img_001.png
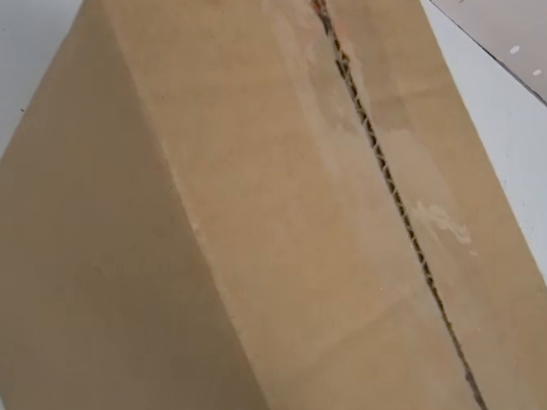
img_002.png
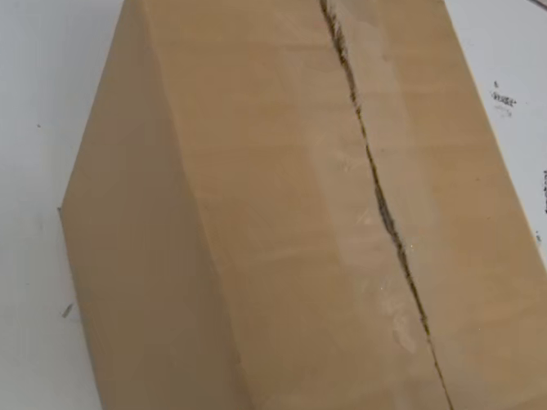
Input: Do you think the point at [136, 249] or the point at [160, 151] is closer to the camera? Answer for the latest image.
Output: The point at [160, 151].
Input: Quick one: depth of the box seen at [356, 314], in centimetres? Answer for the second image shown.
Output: Around 15.9 centimetres.
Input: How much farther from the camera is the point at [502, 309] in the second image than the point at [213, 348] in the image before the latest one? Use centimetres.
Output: 7.3 centimetres.
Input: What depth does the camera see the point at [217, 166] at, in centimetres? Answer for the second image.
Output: Around 15.7 centimetres.
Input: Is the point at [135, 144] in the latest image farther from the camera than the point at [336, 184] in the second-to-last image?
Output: Yes.
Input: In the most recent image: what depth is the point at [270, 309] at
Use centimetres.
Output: Around 14.7 centimetres.
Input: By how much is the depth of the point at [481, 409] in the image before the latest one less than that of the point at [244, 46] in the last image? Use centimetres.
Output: 3.1 centimetres.
